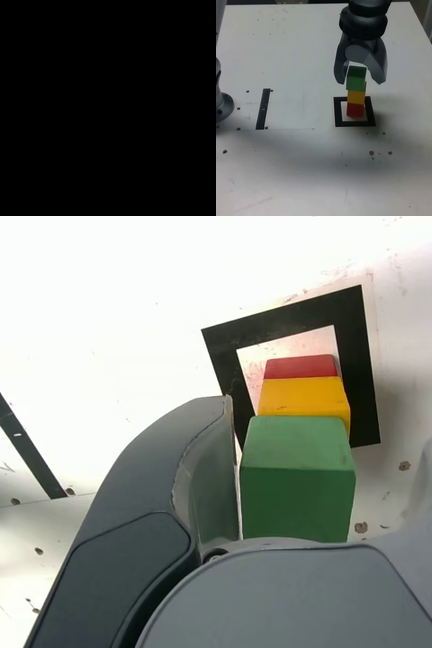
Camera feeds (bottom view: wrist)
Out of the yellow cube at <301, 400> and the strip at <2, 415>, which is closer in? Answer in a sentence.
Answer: I'd say the yellow cube.
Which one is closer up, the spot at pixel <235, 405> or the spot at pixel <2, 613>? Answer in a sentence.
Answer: The spot at pixel <235, 405> is nearer.
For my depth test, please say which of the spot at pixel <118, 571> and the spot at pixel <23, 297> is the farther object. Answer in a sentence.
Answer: It would be the spot at pixel <23, 297>.
